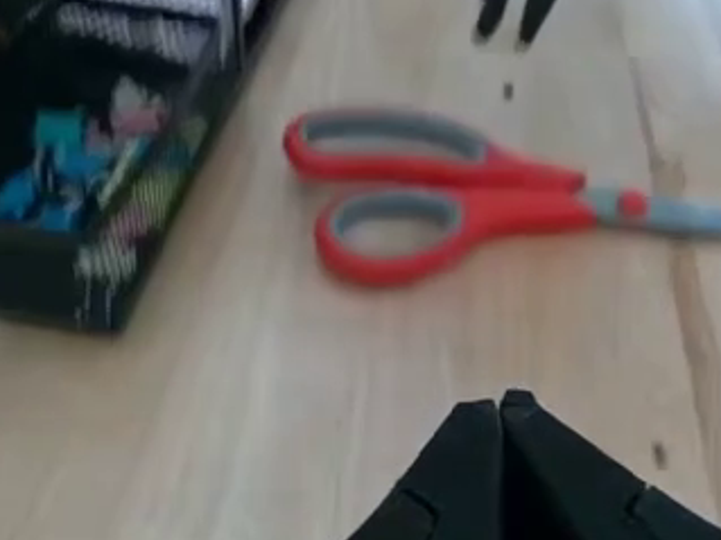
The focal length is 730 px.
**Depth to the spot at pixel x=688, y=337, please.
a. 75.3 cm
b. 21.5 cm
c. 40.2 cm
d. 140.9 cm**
b.

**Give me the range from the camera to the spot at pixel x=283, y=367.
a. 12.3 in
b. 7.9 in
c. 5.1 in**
b.

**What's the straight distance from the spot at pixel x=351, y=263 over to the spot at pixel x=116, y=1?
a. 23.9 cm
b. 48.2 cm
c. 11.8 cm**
c.

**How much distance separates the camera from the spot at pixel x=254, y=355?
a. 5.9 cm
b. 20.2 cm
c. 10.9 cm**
b.

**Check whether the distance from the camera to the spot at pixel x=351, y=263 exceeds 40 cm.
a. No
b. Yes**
a.

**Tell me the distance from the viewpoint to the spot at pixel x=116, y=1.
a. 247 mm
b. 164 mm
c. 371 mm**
a.

